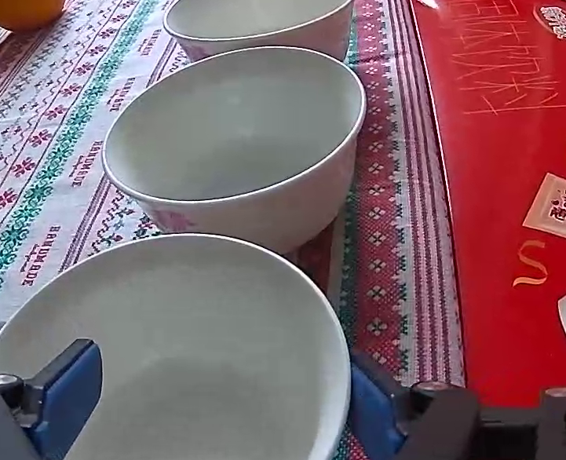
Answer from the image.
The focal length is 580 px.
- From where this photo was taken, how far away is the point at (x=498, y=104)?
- The depth is 0.310 meters.
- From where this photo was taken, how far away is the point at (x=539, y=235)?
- The depth is 0.245 meters.
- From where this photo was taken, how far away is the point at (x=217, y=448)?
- The depth is 0.159 meters.
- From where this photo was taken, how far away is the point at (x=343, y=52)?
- The depth is 0.316 meters.
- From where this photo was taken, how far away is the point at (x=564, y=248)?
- The depth is 0.238 meters.
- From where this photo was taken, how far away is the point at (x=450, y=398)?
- The depth is 0.094 meters.
